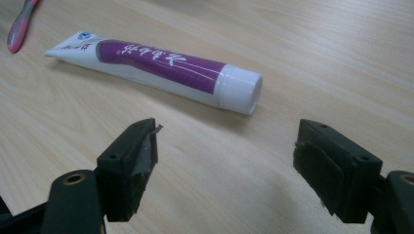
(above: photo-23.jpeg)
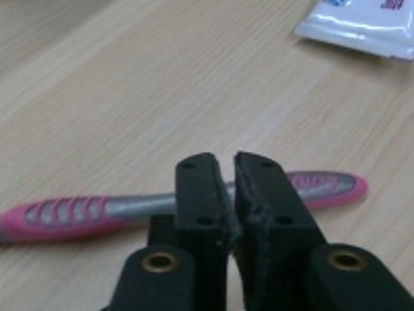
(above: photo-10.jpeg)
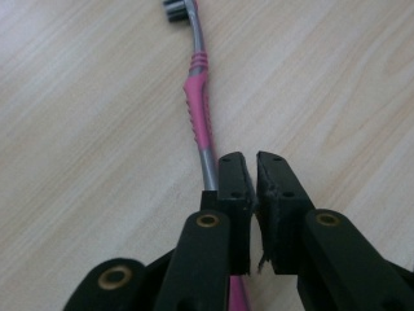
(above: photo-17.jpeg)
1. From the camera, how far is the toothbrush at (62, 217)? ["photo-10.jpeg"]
135mm
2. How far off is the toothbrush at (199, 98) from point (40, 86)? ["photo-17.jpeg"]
88mm
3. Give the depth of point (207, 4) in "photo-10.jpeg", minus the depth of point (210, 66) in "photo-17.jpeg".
63mm
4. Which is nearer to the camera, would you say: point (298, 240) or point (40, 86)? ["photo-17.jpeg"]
point (298, 240)
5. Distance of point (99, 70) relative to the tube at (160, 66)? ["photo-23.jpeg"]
70mm
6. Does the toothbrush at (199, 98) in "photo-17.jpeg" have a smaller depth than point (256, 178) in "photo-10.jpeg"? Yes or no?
no
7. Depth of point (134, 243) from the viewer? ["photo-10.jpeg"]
141mm
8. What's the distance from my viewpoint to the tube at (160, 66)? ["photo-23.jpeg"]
144mm
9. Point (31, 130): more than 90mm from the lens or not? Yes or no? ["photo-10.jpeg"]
yes
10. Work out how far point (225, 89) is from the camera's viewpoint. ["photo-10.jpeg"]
178mm
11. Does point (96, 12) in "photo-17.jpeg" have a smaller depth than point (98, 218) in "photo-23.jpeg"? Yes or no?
no
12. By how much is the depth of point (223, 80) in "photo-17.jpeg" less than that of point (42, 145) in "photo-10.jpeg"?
22mm
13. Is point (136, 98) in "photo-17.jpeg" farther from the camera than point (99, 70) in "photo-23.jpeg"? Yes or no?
no
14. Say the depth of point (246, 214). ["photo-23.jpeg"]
120mm
